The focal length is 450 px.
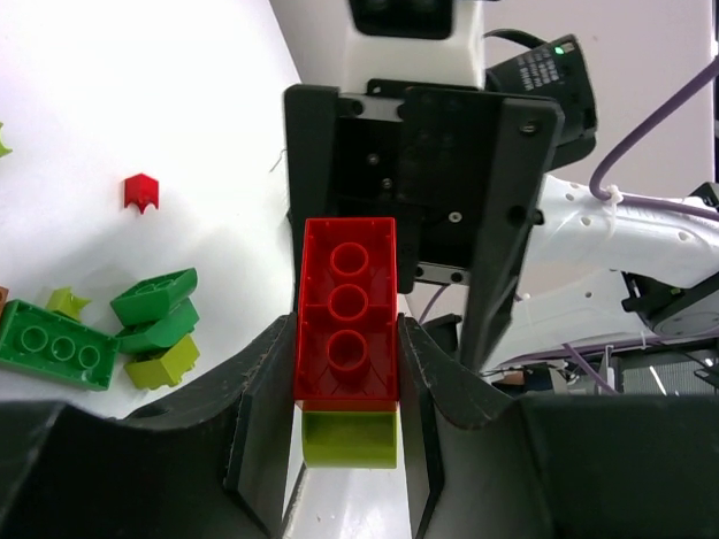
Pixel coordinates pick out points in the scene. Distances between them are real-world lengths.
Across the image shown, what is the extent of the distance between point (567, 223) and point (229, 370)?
11.56 inches

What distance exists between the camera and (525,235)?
190mm

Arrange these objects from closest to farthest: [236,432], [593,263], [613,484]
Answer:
[613,484] < [236,432] < [593,263]

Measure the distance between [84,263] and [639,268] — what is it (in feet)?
1.335

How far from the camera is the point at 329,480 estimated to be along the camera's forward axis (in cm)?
48.9

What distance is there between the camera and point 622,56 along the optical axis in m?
0.634

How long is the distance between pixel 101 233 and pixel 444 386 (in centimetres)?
28.4

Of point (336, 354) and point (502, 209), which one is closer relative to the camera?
point (336, 354)

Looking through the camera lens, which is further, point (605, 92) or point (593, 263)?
point (605, 92)

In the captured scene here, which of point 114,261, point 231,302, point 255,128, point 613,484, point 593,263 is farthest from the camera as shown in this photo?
point 255,128

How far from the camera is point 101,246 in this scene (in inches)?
11.59

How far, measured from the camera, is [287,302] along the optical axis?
19.65 inches

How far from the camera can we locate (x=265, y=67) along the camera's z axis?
574 mm

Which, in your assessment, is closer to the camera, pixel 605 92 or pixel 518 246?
pixel 518 246

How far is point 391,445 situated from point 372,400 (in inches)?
0.69

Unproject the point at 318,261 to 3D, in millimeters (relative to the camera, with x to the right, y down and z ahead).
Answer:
(-14, -3, 157)

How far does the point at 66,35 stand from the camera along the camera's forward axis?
30.3 centimetres

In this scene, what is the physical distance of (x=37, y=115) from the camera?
272mm

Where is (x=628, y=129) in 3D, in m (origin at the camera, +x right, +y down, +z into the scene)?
(0.415, -0.216, 0.682)

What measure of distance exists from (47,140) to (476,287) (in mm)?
269

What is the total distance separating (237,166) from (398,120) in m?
0.312

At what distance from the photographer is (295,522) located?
0.416 meters

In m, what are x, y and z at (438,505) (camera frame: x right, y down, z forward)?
(0.011, 0.033, 0.062)
